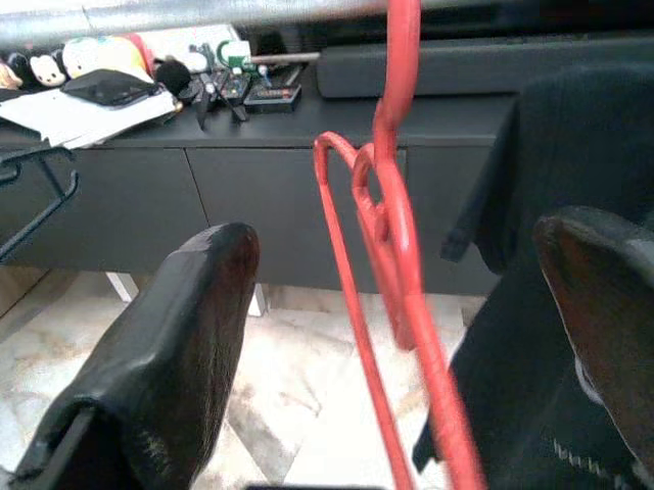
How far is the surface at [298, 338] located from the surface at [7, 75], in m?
0.98
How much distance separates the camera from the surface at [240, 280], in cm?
9
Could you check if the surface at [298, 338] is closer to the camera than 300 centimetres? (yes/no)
Yes
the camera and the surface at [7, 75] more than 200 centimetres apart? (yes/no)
No
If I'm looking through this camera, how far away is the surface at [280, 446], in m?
0.89
